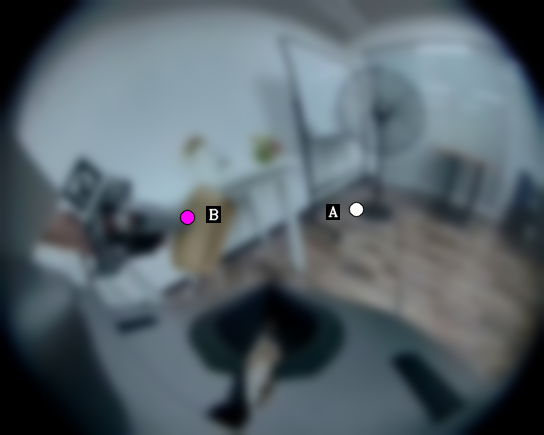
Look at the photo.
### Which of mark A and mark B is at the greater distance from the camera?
mark A

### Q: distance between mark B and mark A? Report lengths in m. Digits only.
1.613

